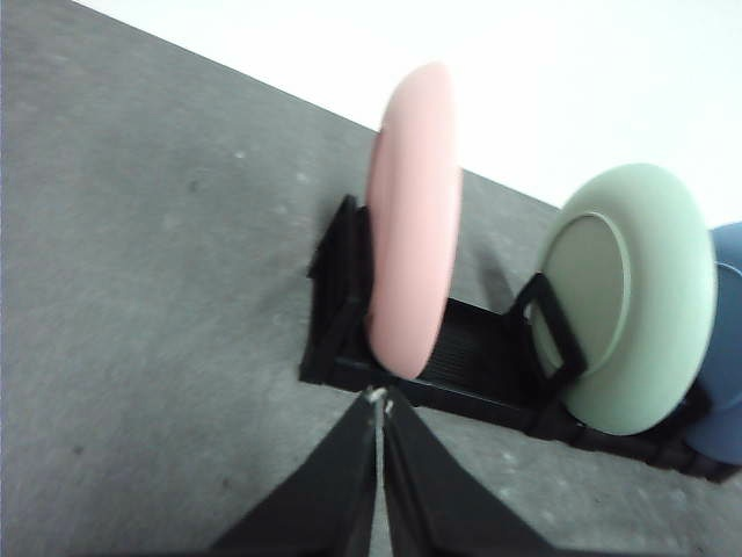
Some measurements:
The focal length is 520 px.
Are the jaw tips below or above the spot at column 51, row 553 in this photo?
The jaw tips appear above the spot at column 51, row 553 in the photo.
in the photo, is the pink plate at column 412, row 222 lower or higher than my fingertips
The pink plate at column 412, row 222 is higher in the photo.
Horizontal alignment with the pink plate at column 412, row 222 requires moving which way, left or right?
From what I can see, right.
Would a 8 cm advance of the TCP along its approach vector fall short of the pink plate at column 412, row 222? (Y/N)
Y
